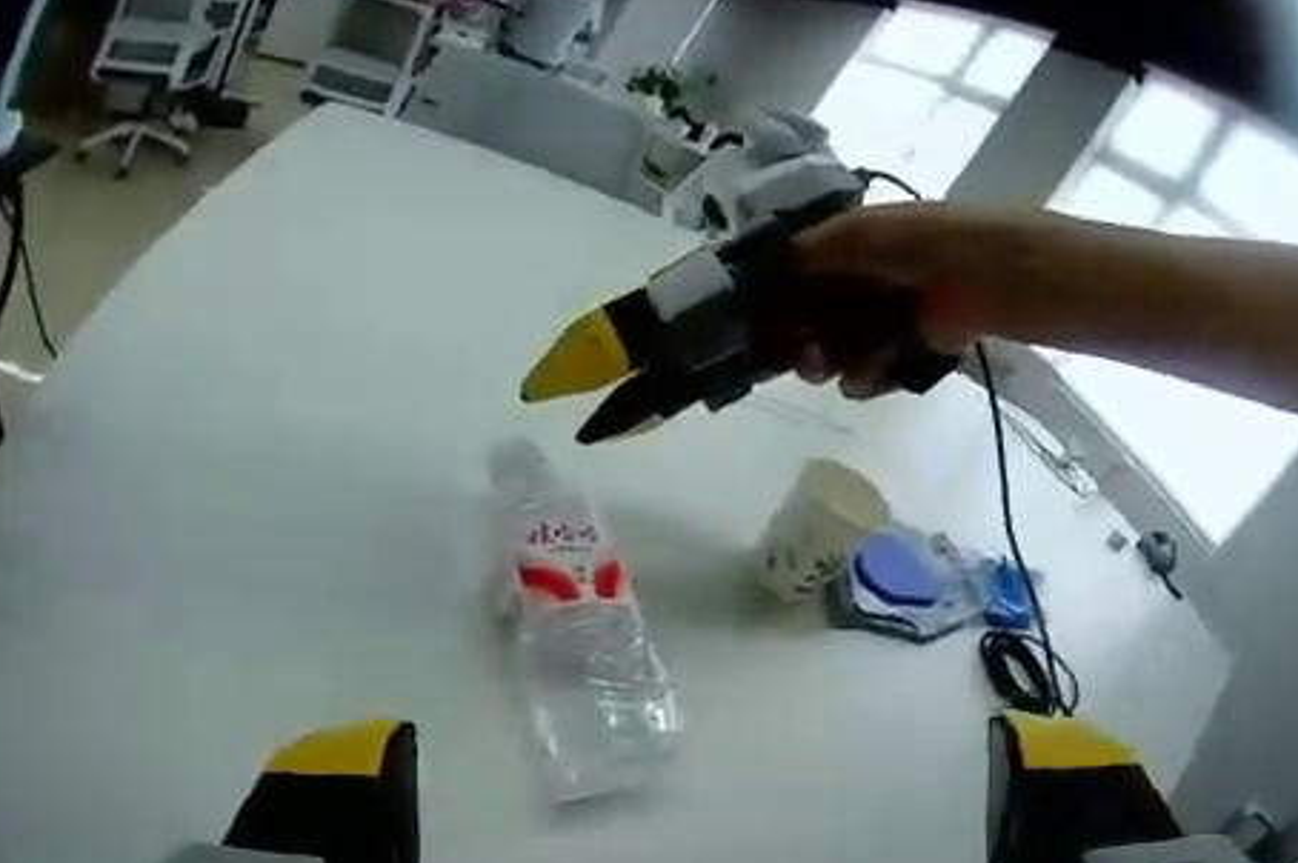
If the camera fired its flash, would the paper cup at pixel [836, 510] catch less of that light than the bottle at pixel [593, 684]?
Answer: Yes.
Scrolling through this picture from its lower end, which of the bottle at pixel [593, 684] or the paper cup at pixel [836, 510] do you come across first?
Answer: The bottle.
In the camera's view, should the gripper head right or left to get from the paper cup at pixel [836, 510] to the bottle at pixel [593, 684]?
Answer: Left.
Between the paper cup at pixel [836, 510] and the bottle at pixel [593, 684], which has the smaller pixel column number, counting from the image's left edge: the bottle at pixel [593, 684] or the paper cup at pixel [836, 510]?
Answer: The bottle.
